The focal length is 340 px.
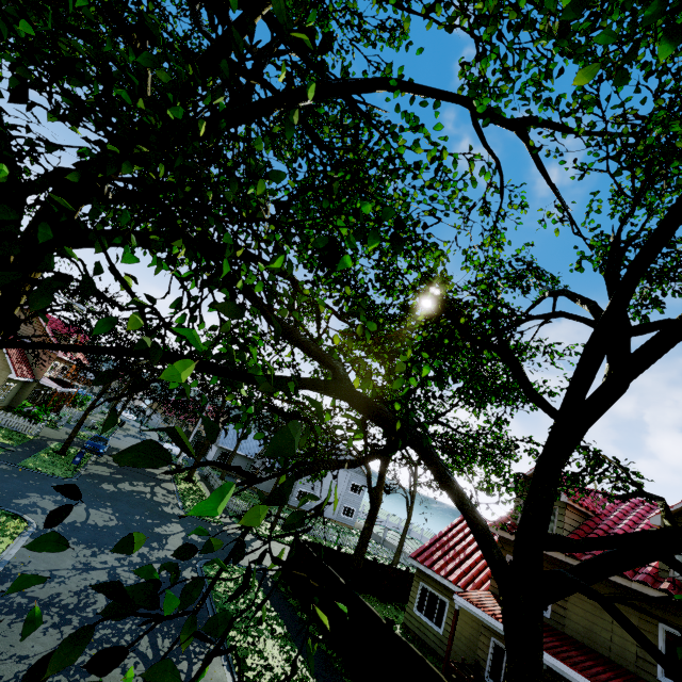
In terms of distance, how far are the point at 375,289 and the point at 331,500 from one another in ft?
132

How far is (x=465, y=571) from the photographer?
54.4 feet

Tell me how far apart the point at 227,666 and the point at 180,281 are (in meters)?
11.9

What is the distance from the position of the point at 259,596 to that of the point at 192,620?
16332mm

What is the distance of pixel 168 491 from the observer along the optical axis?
89.5 feet

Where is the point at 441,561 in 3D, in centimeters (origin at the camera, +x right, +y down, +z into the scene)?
(520, 1136, 1761)

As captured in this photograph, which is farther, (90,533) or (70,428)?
(70,428)

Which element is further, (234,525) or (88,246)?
(234,525)

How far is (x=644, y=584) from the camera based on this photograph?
10.8 meters

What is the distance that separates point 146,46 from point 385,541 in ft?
154

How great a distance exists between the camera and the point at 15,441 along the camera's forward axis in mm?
23484

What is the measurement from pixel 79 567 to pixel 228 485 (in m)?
16.0

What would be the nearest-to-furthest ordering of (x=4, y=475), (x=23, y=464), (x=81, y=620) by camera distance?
(x=81, y=620)
(x=4, y=475)
(x=23, y=464)

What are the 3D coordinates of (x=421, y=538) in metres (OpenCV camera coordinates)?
(16.37, 40.22, 69.38)

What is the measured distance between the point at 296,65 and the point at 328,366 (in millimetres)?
11080

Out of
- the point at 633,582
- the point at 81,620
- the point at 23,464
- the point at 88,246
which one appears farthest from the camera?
the point at 23,464

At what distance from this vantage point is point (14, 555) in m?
11.2

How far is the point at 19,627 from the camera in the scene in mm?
8492

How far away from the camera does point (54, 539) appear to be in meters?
1.64

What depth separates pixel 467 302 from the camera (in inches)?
316

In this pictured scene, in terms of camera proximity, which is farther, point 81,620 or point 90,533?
point 90,533

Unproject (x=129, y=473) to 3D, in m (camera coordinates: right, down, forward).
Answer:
(-17.29, 10.85, 27.88)

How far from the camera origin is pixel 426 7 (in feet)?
25.2
